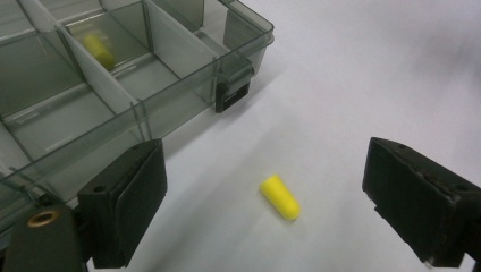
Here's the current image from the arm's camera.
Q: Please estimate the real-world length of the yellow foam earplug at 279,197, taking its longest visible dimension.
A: I make the yellow foam earplug at 279,197 about 2.6 cm.
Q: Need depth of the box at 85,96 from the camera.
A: 14.9 cm, roughly.
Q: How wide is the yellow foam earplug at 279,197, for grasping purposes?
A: My estimate is 1.2 cm.
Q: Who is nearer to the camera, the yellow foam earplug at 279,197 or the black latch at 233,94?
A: Pretty sure it's the yellow foam earplug.
